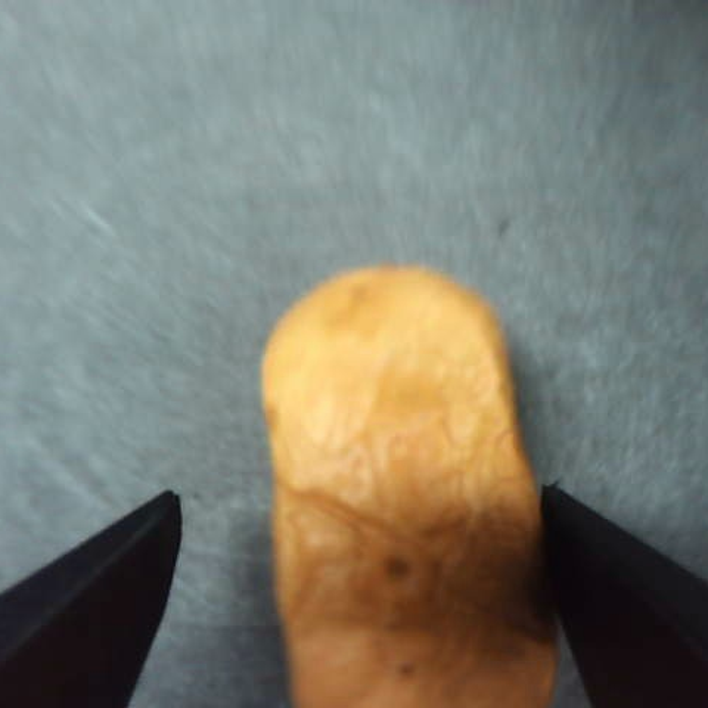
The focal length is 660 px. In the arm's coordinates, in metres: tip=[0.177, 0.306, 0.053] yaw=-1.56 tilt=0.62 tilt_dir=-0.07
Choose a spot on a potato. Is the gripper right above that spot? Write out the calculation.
Potato: at (400, 503)
Spot straight below the gripper: (365, 511)
Error right in the image: about 0.004 m
Error up in the image: about 0.001 m
Image right, in the arm's axes = (cos(yaw), sin(yaw)) = (cos(-1.56), sin(-1.56)) = (0.011, -1.000)
Image up, in the arm's axes = (-sin(yaw), cos(yaw)) = (1.000, 0.011)
Move = error right * image right + error up * image up = 0.004 * (0.011, -1.000) + 0.001 * (1.000, 0.011) = (0.001, -0.004) m
Goal = tip + move = (0.177, 0.306) + (0.001, -0.004) = (0.178, 0.302) m
Length of the move = sqrt(0.001^2 + (-0.004)^2) = 0.004 m
Lined up (within 0.02 m)? 0.004 < 0.02, so yes
